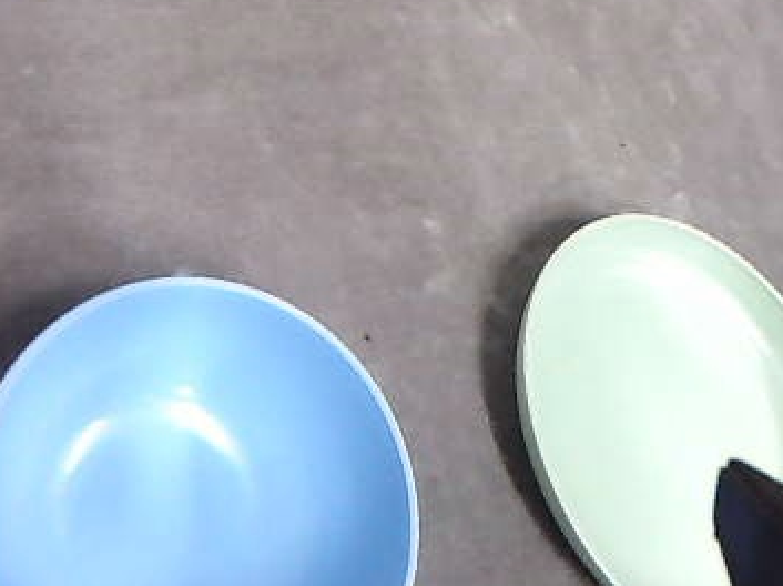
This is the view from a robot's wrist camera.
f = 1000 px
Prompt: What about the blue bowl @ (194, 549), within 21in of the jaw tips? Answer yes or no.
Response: yes

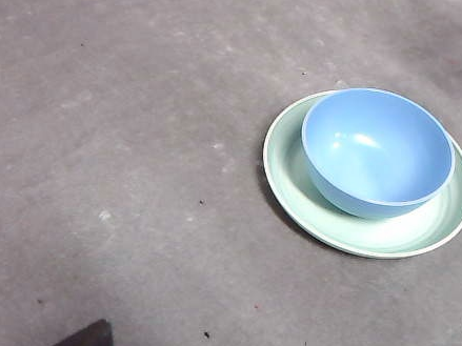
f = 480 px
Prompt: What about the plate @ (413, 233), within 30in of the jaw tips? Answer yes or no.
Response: yes

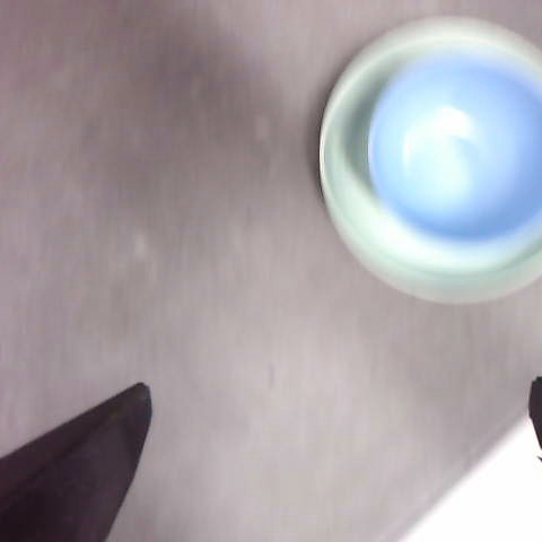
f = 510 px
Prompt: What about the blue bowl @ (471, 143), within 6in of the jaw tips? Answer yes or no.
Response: no

